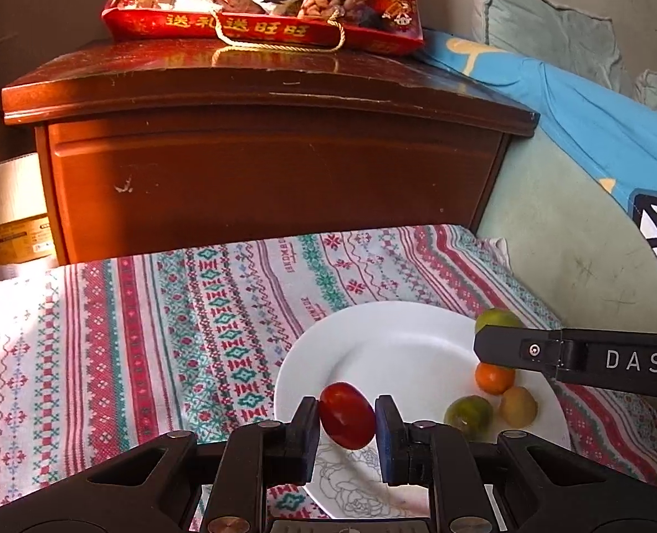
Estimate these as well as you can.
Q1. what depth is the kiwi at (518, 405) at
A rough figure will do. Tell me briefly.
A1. Around 24 centimetres.

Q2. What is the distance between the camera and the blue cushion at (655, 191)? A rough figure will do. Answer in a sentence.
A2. The camera is 26 centimetres from the blue cushion at (655, 191).

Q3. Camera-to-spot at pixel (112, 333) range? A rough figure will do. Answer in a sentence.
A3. It's roughly 26 centimetres from the lens.

